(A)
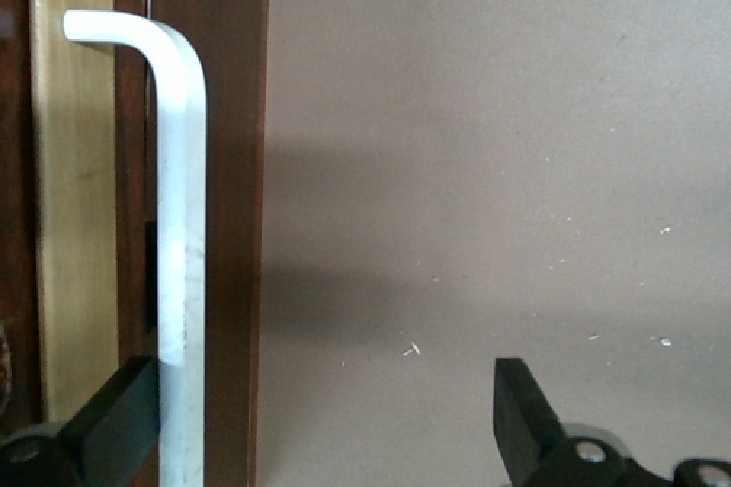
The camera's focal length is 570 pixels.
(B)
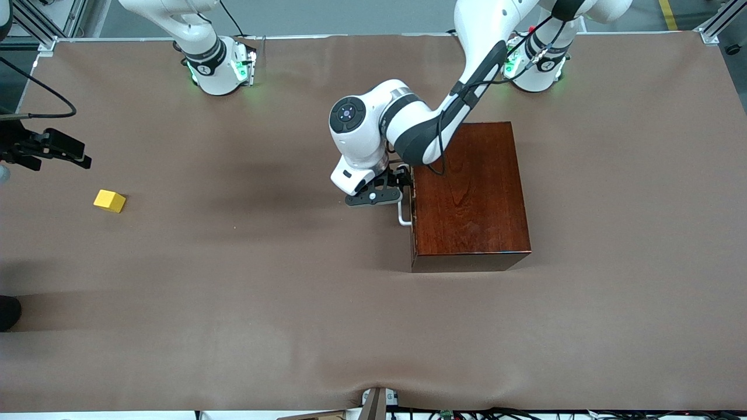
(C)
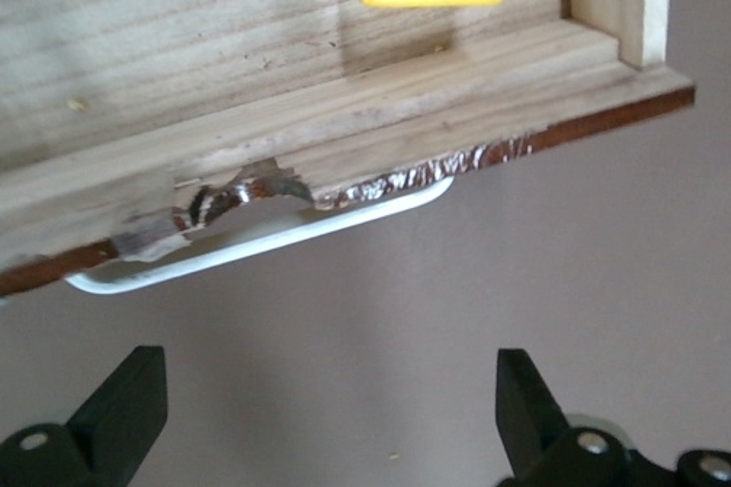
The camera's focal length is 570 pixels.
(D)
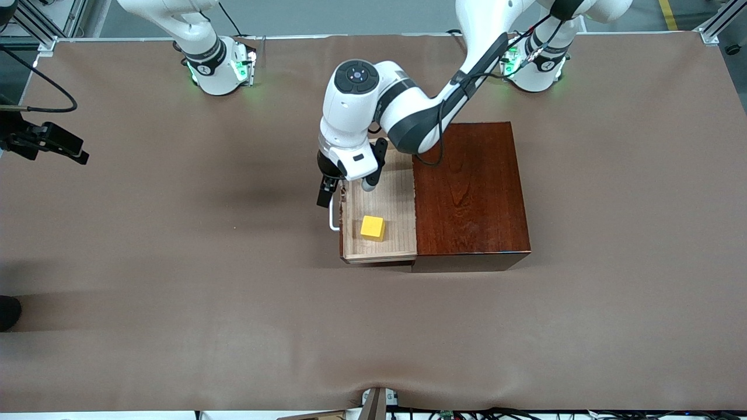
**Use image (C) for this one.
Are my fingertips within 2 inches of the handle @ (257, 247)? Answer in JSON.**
{"estimate": false}

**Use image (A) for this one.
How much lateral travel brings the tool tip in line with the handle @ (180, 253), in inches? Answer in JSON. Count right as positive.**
{"right_in": -1.4}

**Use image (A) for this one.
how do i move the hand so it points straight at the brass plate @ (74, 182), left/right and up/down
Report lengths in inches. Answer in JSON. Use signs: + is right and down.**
{"right_in": -2.6, "down_in": -2.4}

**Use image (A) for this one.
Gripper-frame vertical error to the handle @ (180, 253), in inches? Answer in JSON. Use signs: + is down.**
{"down_in": -1.8}

